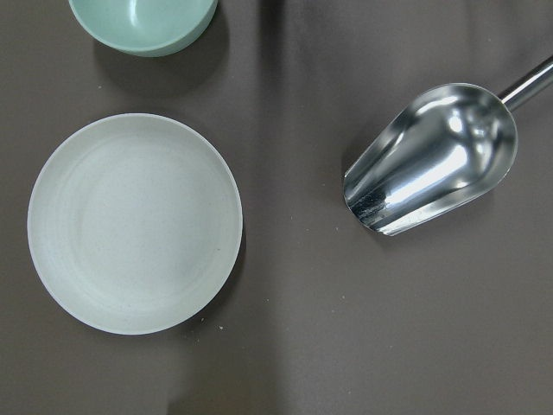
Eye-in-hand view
Query: Check whether the distance from the camera to the spot at pixel (x=155, y=275) is below 40 inches.
Result: yes
Query: How far away from the viewer does the spot at pixel (x=292, y=67) sit? In inches, please. Digits only.
Result: 15.2
Query: Give the depth of the spot at pixel (x=200, y=183) relative to the camera. In inches, please. Digits only.
Result: 15.1
Query: is the spot at pixel (x=5, y=261) closer than 7 inches to the camera
Result: no
